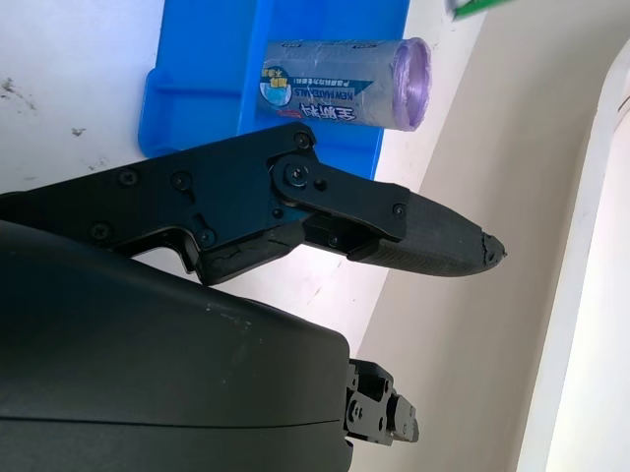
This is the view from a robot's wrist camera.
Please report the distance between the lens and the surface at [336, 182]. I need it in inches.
3.4

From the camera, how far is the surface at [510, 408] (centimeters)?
67.9

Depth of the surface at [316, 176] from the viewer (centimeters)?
8.5

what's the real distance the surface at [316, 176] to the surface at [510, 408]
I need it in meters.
0.751

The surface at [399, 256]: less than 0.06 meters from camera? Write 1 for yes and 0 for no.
0

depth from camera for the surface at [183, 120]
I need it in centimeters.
19.4

